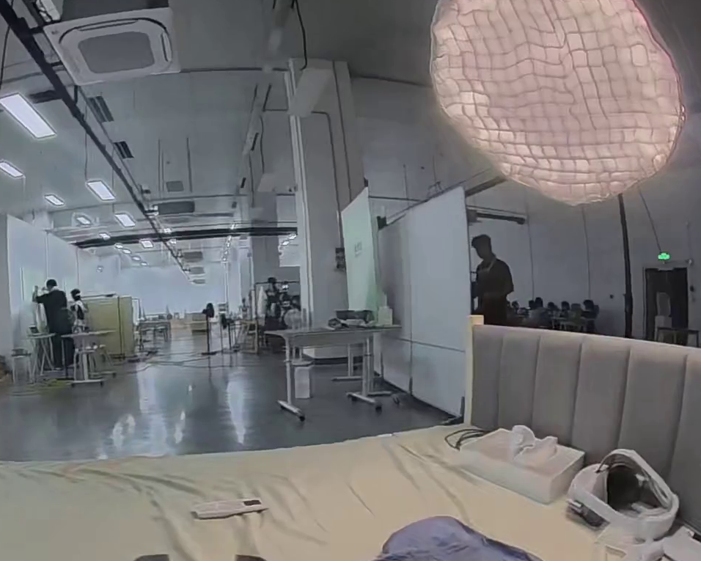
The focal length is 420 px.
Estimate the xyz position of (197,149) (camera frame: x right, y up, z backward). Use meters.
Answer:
(-2.752, 2.633, -7.555)

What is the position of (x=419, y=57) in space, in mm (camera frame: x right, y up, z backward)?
(1371, 3743, -6593)

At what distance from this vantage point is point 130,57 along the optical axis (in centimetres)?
313.2

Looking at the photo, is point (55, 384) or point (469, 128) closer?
point (469, 128)

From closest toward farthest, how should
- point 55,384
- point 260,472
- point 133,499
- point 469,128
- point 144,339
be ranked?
point 133,499
point 260,472
point 469,128
point 55,384
point 144,339

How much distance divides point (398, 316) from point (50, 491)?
13.025ft

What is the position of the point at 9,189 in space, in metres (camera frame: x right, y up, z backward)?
(-5.922, 2.084, -5.790)

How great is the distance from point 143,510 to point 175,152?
7.874 meters

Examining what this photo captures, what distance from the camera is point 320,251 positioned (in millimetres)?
6522

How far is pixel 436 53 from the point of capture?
1.335 m

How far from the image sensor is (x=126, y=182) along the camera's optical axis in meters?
6.775

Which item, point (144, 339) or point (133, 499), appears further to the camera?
point (144, 339)

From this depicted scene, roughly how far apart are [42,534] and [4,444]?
9.283 feet

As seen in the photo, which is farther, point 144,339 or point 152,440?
point 144,339

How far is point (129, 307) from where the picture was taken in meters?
6.184

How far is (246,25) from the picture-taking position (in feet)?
17.520

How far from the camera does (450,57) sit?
1.319 meters

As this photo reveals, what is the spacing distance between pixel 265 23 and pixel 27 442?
599.7 centimetres

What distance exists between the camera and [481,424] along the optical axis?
4.539 feet

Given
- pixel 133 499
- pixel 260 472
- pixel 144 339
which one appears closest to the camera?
pixel 133 499

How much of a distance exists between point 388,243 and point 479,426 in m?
3.401

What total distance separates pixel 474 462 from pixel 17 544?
3.516 ft

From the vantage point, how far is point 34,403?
11.858 feet
